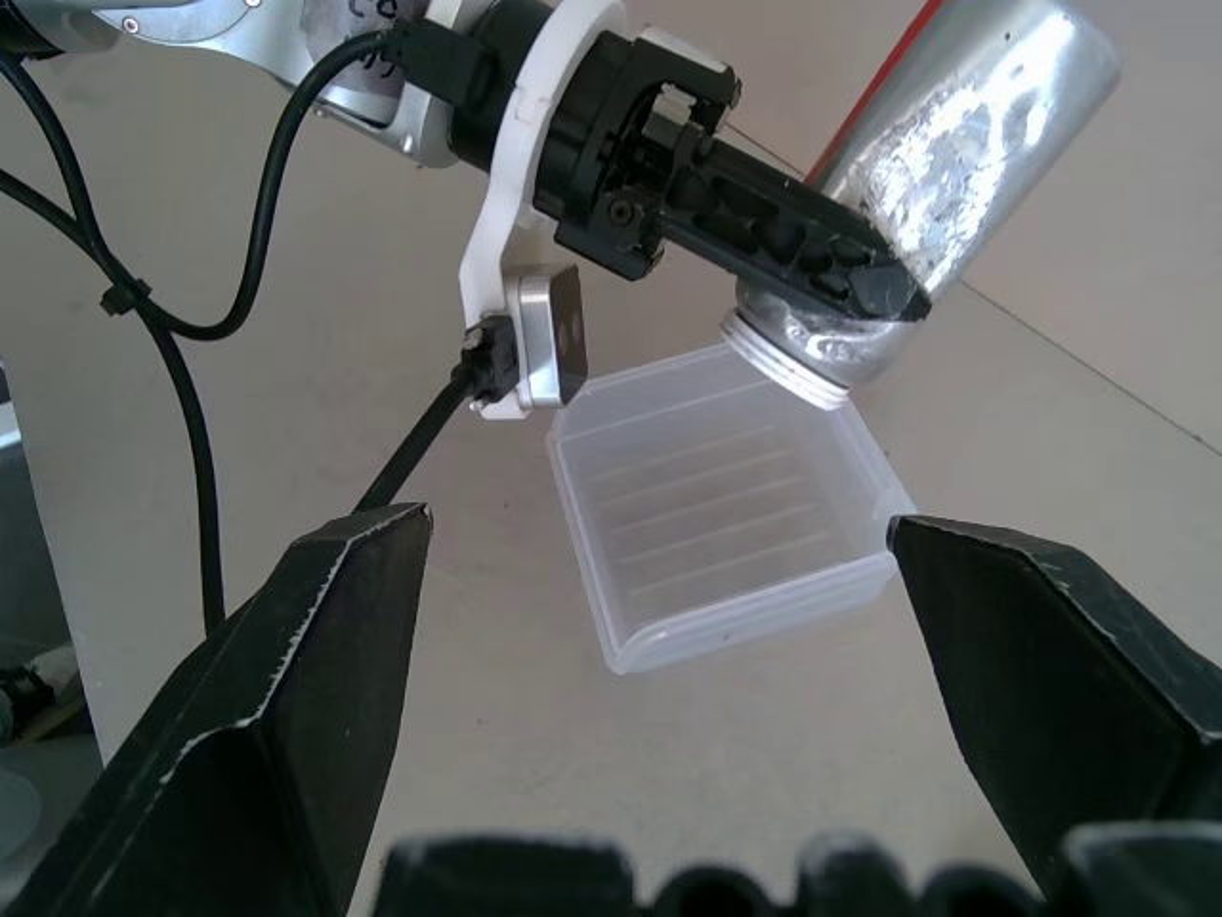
[INFO] the translucent white box measured width: 5.0 inches
[INFO] the translucent white box distance from viewpoint: 11.8 inches
